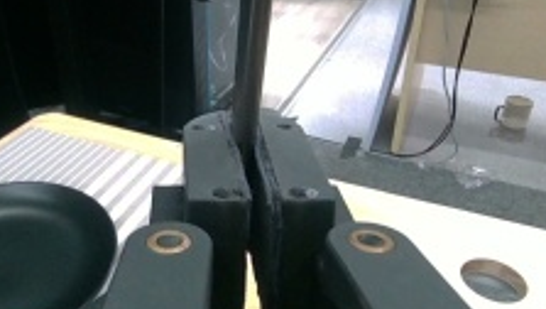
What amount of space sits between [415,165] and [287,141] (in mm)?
1741

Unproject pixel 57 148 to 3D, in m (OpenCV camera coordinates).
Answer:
(-0.258, -0.007, 0.608)

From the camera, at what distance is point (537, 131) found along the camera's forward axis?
78.53 inches

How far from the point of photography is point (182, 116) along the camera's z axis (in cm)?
170.4

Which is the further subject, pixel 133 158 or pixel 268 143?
pixel 133 158

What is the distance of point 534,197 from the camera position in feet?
5.47

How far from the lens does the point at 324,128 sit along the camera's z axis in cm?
196.1

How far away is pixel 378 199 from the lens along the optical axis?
55.4cm

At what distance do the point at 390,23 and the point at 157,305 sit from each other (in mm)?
3004

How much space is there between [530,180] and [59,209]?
1581 millimetres

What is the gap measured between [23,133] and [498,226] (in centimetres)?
53.7

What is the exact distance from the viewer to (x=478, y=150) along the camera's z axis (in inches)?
73.53

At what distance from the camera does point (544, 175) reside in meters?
1.77

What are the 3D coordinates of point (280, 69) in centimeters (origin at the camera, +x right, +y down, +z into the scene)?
(2.5, -37.8, 238.5)

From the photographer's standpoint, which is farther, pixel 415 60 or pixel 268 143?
pixel 415 60

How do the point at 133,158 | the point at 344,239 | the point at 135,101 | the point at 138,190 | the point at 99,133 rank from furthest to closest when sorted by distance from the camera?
the point at 135,101, the point at 99,133, the point at 133,158, the point at 138,190, the point at 344,239

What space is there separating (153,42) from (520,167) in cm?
120.5

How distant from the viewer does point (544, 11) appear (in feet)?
4.81

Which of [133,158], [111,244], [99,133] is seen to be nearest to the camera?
[111,244]

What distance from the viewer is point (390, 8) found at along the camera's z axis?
10.215 ft

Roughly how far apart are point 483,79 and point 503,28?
0.86 meters

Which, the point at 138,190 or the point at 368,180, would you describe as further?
the point at 368,180

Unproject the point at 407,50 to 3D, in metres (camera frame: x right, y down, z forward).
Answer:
(0.392, -0.312, 1.642)
